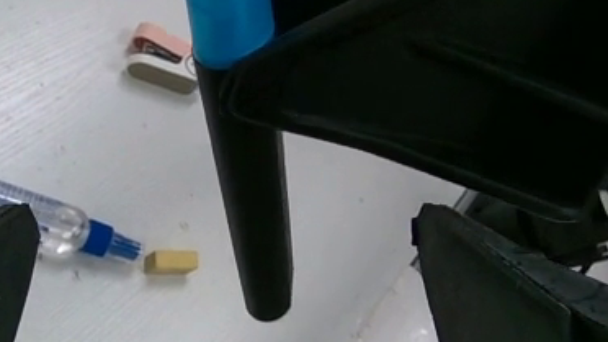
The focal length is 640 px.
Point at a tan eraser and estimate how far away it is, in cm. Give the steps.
Pixel: (159, 262)
Edges: (144, 262), (198, 262)
Apparent size = 198 - 144 = 54 px
True size ≈ 3.8 cm
Distance = focal length · true size / apparent size = 640 · 3.8 / 54 = 45.0 cm
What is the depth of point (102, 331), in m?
0.424
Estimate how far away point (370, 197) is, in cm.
58.6
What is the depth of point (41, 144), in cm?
45.0
